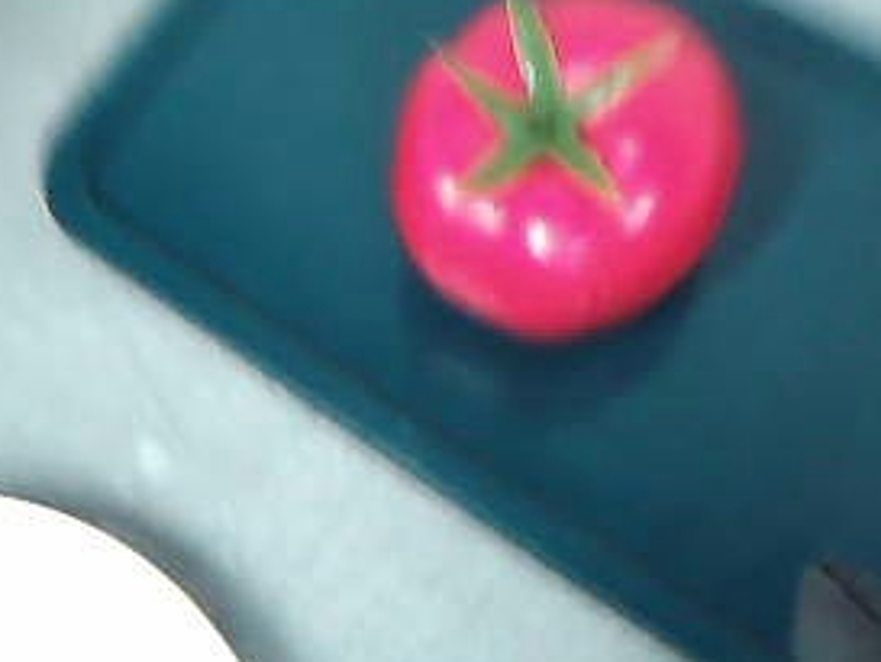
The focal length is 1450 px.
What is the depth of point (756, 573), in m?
0.343
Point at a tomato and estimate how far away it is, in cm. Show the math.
Location: (569, 153)
Endpoints: (435, 287), (695, 27)
Size in pixels = √((695 - 435)² + (287 - 27)²) = 368 px
True size ≈ 8.2 cm
Depth = focal length · true size / size in pixels = 1450 · 8.2 / 368 = 32.3 cm
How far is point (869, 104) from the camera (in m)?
0.380
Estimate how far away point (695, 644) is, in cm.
33.9
